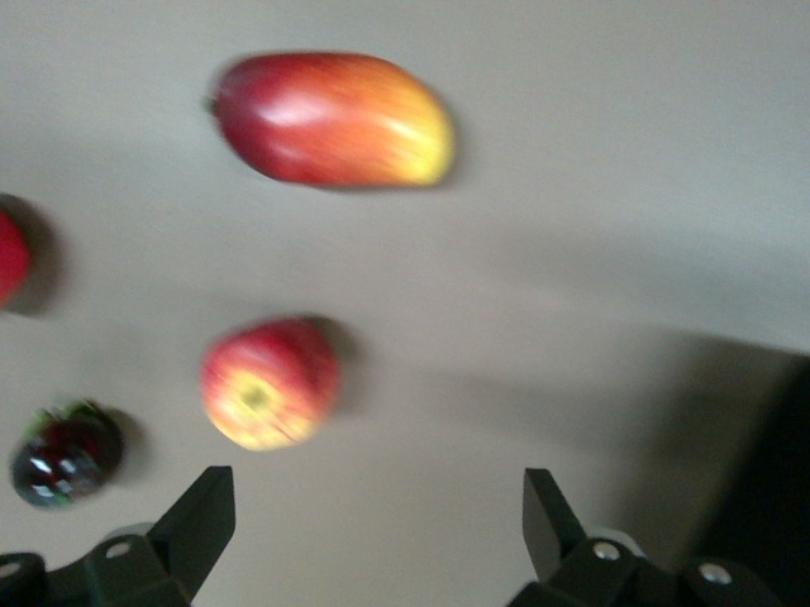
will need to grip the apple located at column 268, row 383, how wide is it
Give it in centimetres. ~7 cm
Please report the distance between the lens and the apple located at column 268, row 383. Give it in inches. ~10 in
